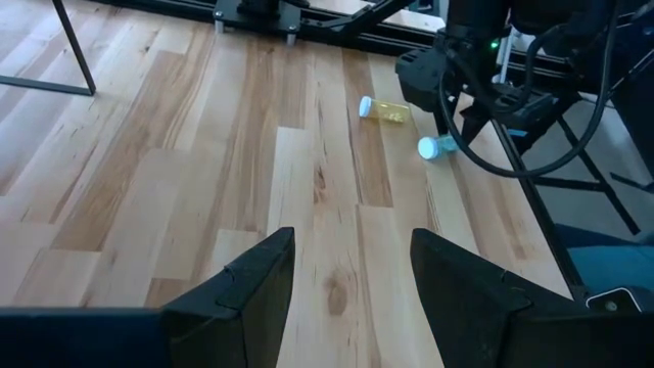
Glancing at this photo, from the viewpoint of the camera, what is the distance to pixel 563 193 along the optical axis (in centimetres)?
172.3

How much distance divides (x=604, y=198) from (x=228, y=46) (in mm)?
2106

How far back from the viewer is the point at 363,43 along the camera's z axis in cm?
52.3

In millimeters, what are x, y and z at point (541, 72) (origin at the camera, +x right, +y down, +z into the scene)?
(373, -202, 578)

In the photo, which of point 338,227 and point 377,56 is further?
point 377,56

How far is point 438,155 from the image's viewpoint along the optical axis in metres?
0.413

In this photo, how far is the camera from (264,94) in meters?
0.420

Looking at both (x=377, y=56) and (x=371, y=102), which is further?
(x=377, y=56)

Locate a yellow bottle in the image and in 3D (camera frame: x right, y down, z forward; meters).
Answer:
(387, 110), at (0.077, -0.099, 0.433)

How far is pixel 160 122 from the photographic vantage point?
0.358m

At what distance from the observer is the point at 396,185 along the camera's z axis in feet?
1.233

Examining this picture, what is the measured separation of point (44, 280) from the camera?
0.245 meters

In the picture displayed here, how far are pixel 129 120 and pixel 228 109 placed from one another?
0.104 metres

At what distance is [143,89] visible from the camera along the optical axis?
0.382 metres

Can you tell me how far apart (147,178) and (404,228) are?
258 millimetres

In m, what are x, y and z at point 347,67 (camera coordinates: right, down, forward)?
(0.028, -0.178, 0.496)

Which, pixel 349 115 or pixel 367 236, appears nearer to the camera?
pixel 367 236

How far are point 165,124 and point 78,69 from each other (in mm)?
134
